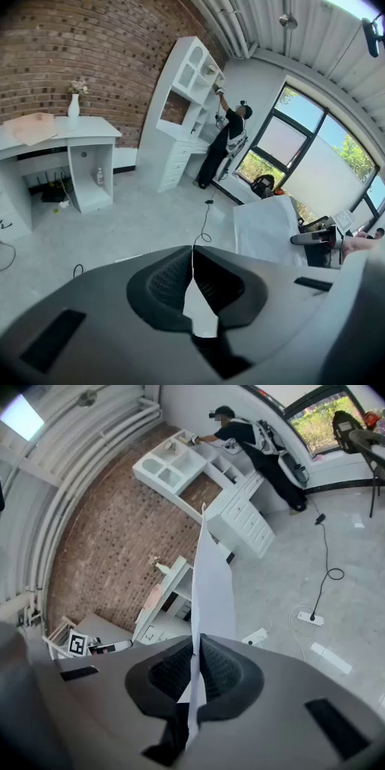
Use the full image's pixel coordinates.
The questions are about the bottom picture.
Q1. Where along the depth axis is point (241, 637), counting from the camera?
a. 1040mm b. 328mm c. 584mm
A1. a. 1040mm

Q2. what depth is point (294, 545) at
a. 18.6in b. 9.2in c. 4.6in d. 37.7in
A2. d. 37.7in

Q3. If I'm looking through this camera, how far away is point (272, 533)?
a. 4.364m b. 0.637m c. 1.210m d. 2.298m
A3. c. 1.210m

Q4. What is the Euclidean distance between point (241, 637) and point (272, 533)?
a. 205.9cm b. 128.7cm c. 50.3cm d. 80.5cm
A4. b. 128.7cm

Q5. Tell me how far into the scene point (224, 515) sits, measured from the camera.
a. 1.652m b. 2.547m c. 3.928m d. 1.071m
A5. d. 1.071m

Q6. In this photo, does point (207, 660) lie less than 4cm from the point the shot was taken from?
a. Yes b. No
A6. b. No

